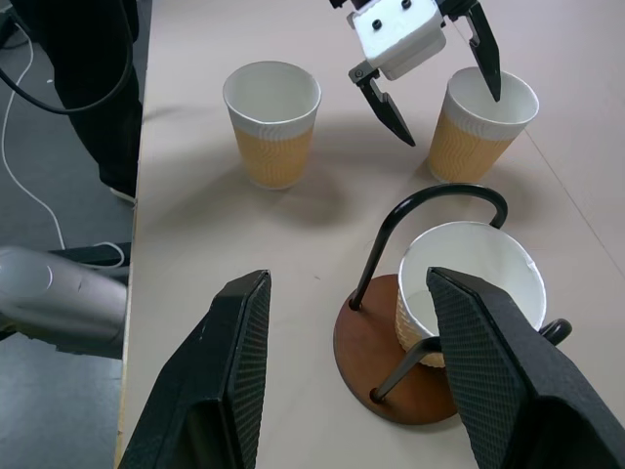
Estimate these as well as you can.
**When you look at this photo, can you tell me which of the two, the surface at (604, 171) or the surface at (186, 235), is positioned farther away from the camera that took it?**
the surface at (604, 171)

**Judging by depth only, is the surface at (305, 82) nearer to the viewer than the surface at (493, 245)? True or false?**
false

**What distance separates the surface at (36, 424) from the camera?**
33.9 inches

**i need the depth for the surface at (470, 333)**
3.1 inches

